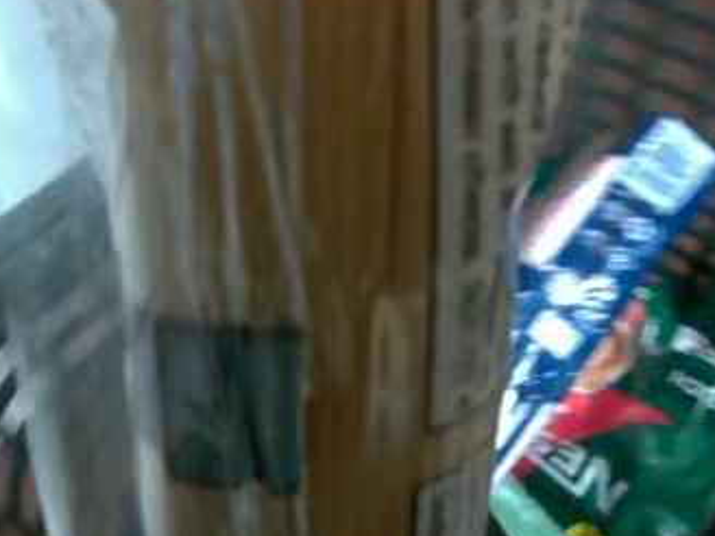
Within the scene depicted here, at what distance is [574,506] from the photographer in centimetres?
37.3

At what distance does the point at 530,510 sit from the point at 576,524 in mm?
23

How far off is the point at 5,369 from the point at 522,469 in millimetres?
260

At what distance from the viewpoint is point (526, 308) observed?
34.9 cm

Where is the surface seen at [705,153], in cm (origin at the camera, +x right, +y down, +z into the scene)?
(17.9, -6.0, 37.2)

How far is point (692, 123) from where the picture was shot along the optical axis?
377mm

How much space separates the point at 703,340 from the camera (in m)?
0.376

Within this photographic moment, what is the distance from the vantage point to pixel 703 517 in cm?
35.4

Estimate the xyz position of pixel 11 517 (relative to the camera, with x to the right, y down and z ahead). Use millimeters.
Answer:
(-130, 94, 263)

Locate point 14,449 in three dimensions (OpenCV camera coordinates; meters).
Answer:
(-0.137, 0.072, 0.277)

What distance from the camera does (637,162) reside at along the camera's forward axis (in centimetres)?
37.5

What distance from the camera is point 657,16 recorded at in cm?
35.7

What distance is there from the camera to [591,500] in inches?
14.54

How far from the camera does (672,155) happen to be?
374mm
